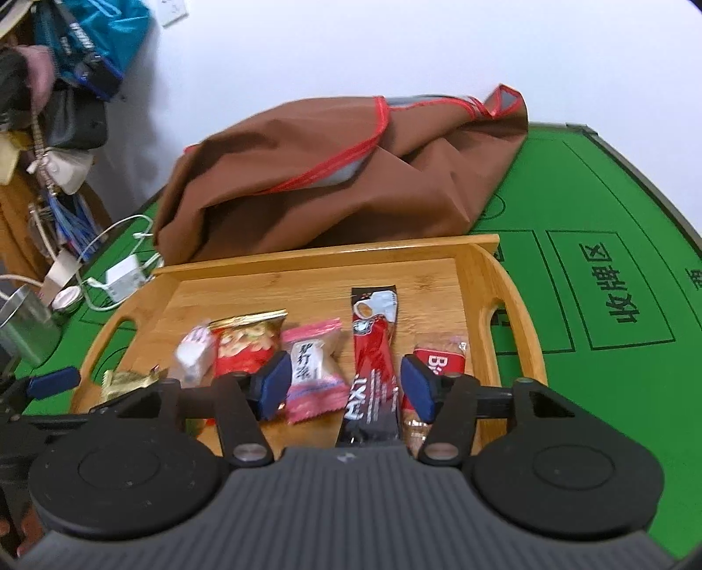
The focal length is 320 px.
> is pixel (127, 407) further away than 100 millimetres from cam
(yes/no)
no
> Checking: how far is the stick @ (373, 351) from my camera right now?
approximately 205 millimetres
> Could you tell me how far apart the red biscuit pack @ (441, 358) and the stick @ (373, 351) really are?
approximately 45 millimetres
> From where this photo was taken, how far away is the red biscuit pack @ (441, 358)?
approximately 203 millimetres
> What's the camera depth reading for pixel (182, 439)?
approximately 55 millimetres
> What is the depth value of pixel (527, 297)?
approximately 248 millimetres
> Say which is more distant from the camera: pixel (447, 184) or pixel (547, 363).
pixel (447, 184)
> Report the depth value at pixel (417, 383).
approximately 107 millimetres
